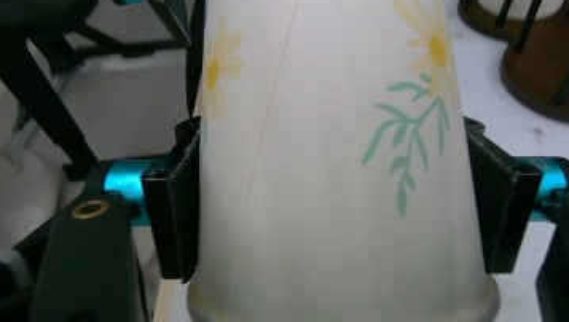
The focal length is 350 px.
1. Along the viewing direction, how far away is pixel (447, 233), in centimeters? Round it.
From the viewpoint of this photo, pixel (447, 233) is 7 cm away.
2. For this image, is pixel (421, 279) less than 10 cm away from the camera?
yes
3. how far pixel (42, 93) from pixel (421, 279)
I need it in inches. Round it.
The estimated distance from pixel (421, 279) to pixel (42, 93) is 27 in.
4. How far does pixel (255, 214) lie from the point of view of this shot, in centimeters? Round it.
Along the camera's viewing axis, pixel (255, 214) is 7 cm out.
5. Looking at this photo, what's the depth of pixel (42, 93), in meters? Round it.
Relative to the camera, pixel (42, 93) sits at a depth of 0.59 m.
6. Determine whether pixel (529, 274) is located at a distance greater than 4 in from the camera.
yes
